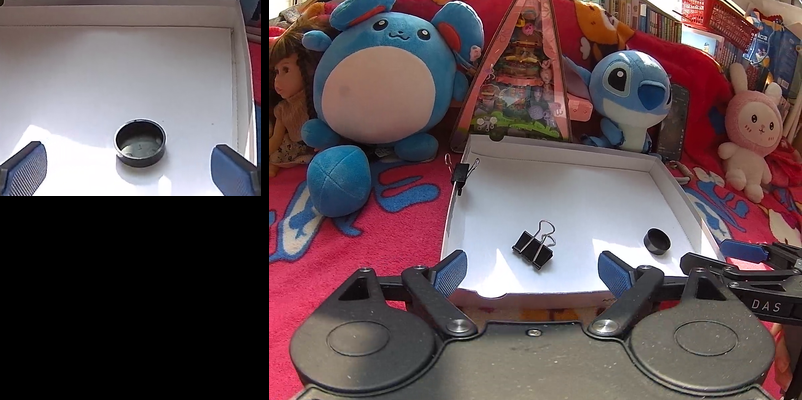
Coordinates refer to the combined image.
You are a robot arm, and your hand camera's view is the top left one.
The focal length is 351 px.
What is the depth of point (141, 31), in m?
0.336
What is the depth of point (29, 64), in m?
0.311
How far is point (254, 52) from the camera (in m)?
0.300
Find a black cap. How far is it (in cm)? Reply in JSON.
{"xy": [140, 142], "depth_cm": 22.2}
